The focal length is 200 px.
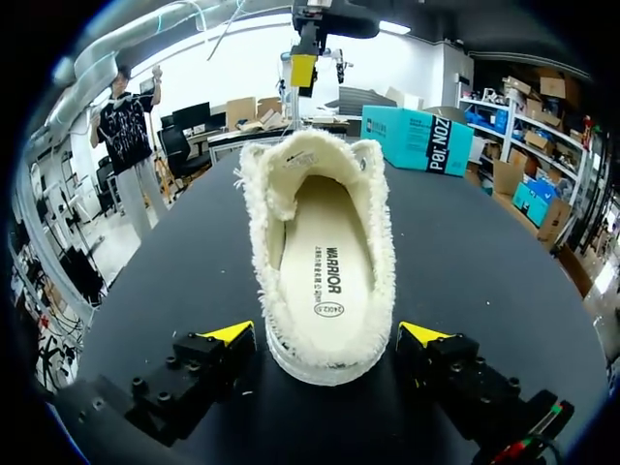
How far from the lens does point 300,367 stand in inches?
3.68

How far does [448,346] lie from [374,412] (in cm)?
6.6

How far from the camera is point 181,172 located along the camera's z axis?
1.821 m

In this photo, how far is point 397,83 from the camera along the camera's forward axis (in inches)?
94.74

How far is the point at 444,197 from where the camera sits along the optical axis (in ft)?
1.061

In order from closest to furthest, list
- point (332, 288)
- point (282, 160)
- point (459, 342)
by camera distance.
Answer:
point (459, 342), point (332, 288), point (282, 160)

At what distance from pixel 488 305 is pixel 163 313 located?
11.77 inches

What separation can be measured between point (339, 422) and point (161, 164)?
297.1 centimetres

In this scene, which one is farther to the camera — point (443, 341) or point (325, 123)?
point (325, 123)

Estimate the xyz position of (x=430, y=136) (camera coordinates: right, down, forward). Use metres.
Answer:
(0.247, -0.257, 0.371)

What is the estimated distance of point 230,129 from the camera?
145.5cm

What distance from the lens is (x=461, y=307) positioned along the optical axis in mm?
143

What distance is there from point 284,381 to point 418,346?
8.2cm

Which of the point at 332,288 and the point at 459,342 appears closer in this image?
the point at 459,342

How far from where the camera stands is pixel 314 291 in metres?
0.099

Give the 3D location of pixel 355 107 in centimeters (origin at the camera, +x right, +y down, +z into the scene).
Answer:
(47.1, -210.1, 249.5)

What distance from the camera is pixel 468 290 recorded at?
0.157 metres

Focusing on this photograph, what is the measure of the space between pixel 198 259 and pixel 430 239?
263 millimetres

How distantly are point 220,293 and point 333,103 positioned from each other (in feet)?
10.546

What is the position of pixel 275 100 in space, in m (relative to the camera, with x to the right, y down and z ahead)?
(-0.428, -1.316, 1.435)

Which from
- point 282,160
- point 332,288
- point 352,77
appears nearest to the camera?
point 332,288

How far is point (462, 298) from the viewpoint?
0.150 m

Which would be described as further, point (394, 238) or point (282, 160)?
point (394, 238)
